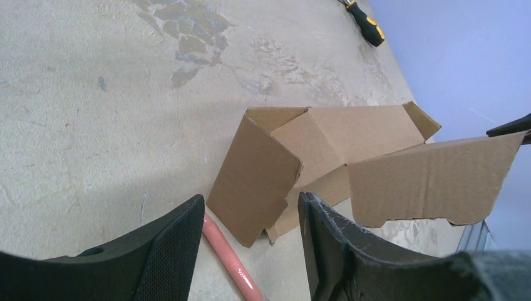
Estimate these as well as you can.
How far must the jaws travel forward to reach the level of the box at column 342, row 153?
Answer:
Approx. 0.042 meters.
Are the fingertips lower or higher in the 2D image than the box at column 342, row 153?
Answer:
In the 2D image, the fingertips appear lower than the box at column 342, row 153.
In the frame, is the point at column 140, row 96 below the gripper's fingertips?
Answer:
No.
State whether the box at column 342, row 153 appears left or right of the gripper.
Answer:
Right for the box at column 342, row 153.
